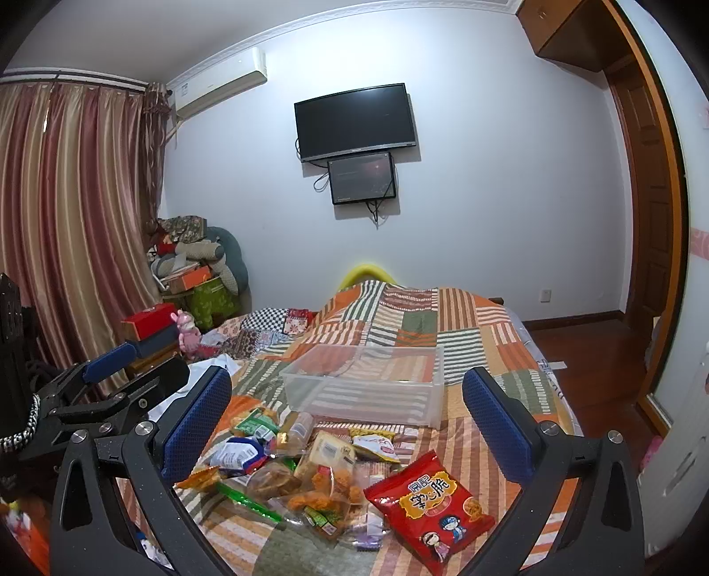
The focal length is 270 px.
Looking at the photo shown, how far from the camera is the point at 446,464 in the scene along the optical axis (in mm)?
276

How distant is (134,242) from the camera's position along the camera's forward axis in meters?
1.495

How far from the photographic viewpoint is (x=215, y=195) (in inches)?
72.06

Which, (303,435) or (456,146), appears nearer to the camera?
(303,435)

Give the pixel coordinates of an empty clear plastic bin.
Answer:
(366, 387)

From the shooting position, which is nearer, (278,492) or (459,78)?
(278,492)

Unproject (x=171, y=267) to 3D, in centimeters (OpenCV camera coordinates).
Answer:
(-114.7, -17.6, 153.2)

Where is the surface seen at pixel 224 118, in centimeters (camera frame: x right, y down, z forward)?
(-92.9, -133.7, 161.9)

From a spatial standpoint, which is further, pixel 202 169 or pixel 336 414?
pixel 202 169

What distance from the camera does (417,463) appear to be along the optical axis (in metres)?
0.236

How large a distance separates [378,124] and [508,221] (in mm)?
1002

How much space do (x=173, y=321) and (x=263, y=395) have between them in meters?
0.927

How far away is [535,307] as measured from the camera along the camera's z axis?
5.220 feet

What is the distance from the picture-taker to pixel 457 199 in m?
1.503

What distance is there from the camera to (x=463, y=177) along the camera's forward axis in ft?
4.760

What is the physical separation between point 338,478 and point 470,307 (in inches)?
27.94

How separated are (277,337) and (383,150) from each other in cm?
120.3

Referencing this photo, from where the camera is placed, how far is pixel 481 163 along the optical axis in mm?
1397

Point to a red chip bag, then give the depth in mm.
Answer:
(427,501), 193 mm
